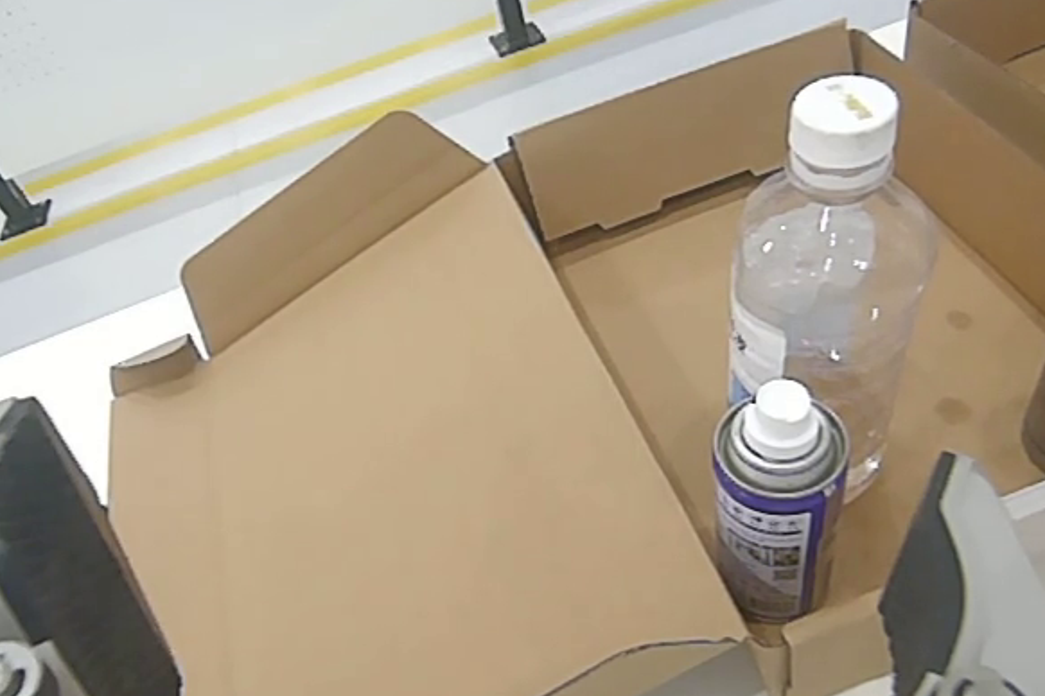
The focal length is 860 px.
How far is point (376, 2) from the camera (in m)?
2.287
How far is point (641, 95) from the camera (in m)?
0.472
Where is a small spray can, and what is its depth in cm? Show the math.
Location: (780, 451)
Opposite edges: (717, 500), (841, 500)
Size in the image = 841 − 717 = 124 px
Physical size ≈ 4.0 cm
Distance = focal length × physical size / size in the image = 860 × 4.0 / 124 = 27.7 cm
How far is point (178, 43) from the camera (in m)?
2.227
